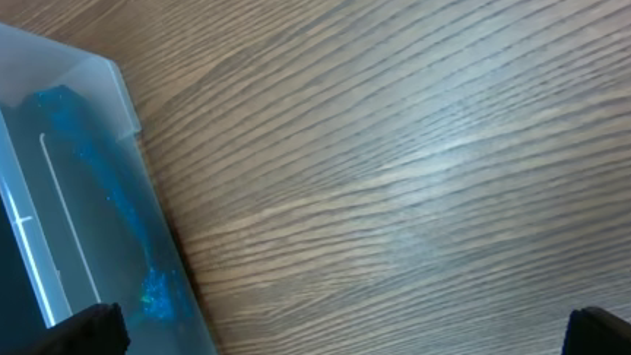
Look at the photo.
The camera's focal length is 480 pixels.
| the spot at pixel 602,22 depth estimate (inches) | 10.5 |
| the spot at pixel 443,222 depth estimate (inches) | 12.3 |
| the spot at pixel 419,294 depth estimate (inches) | 12.7 |
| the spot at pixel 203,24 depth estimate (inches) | 14.6 |
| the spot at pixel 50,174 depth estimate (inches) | 11.9 |
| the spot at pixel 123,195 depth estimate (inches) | 14.3 |
